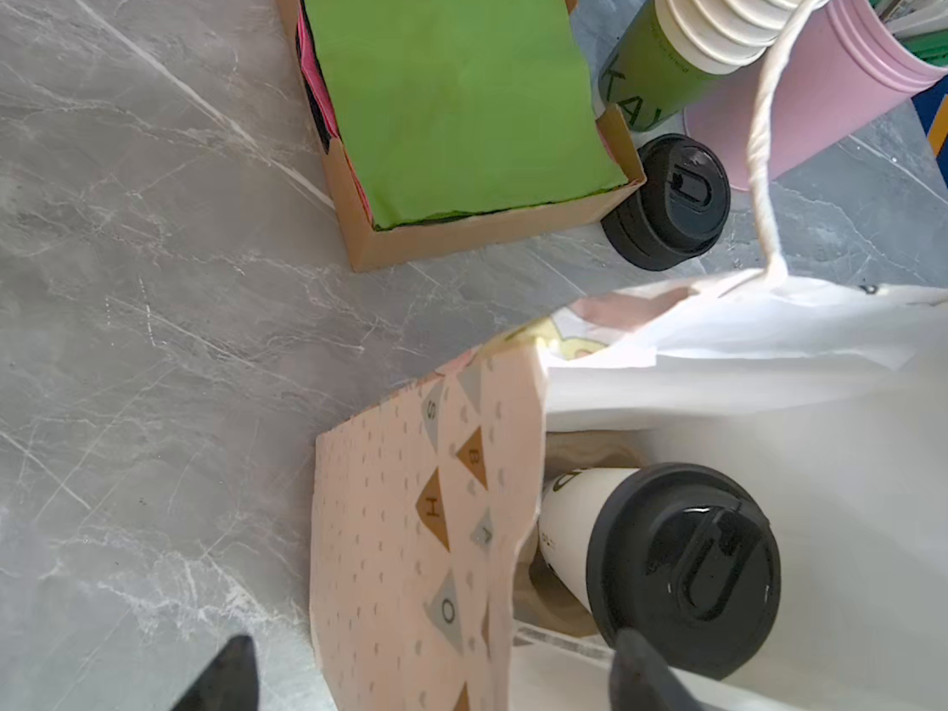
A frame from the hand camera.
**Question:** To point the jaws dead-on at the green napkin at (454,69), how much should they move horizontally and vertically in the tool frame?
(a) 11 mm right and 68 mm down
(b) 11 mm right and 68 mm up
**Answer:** b

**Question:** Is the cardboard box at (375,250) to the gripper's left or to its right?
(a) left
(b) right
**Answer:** a

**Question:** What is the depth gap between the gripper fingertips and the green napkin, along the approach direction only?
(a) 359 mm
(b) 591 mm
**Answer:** a

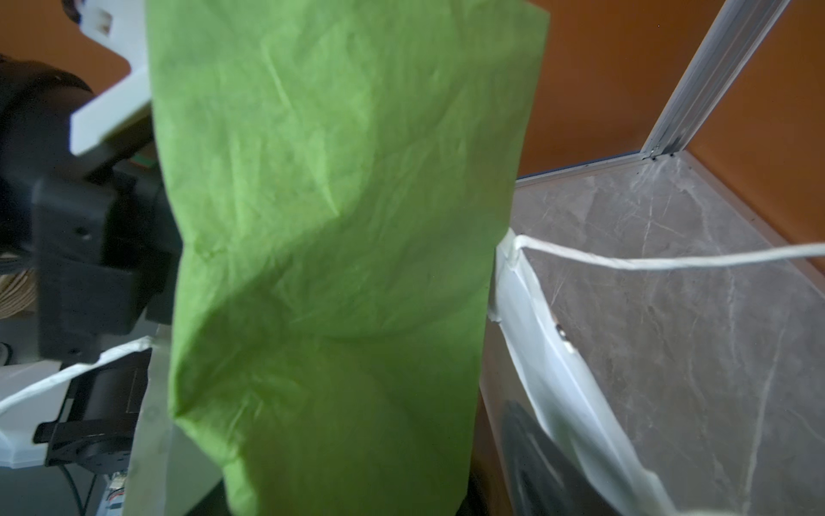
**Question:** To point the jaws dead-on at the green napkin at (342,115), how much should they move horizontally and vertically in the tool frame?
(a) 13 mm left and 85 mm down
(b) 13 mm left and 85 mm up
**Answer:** b

